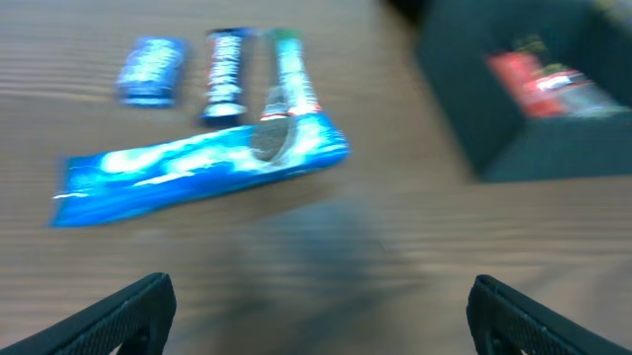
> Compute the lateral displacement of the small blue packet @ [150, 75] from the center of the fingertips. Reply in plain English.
Laterally, the small blue packet @ [150, 75] lies away from the gripper tips by 140mm left.
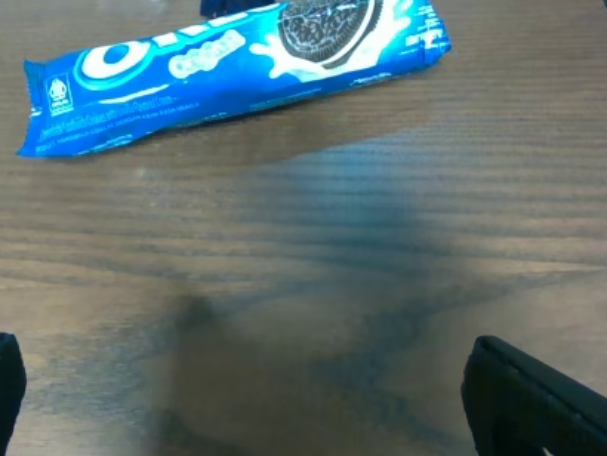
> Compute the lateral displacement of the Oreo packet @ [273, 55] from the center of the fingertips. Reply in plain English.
Laterally, the Oreo packet @ [273, 55] lies away from the gripper tips by 14mm right.
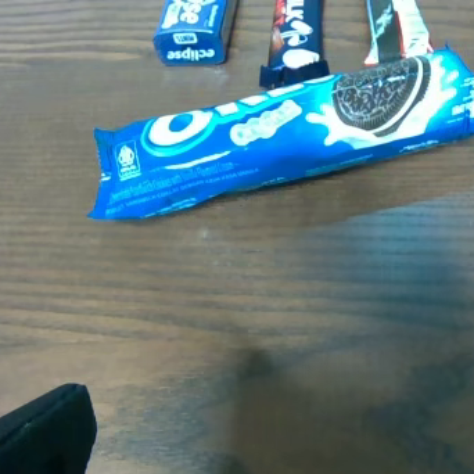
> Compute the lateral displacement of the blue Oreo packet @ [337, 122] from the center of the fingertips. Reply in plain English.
Laterally, the blue Oreo packet @ [337, 122] lies away from the gripper tips by 19mm right.
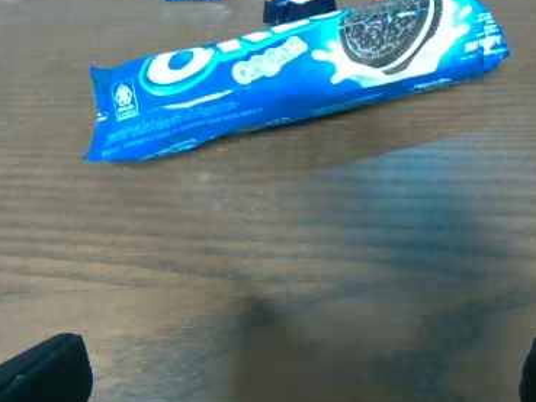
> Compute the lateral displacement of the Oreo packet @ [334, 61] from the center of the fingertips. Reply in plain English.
Laterally, the Oreo packet @ [334, 61] lies away from the gripper tips by 14mm right.
